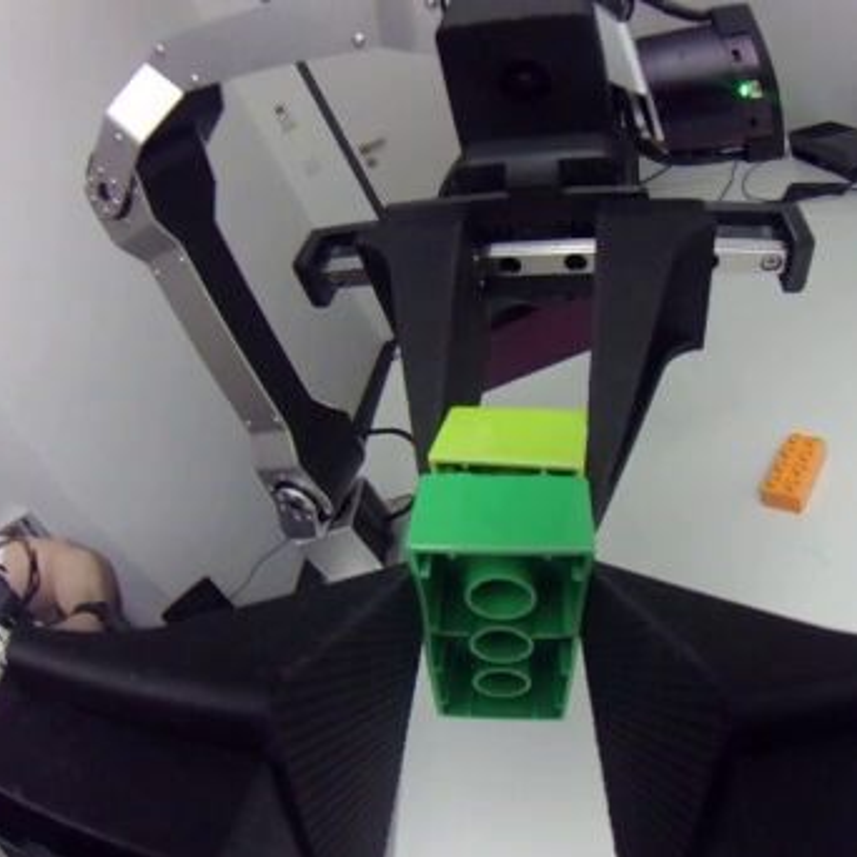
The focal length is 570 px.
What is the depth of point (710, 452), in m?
0.48
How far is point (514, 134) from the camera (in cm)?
15.8
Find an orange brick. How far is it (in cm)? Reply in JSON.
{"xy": [793, 472], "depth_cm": 39.7}
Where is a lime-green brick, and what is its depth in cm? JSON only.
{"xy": [504, 444], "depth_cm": 12.0}
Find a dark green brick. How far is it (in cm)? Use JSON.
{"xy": [499, 602], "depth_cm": 11.0}
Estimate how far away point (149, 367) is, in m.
1.49
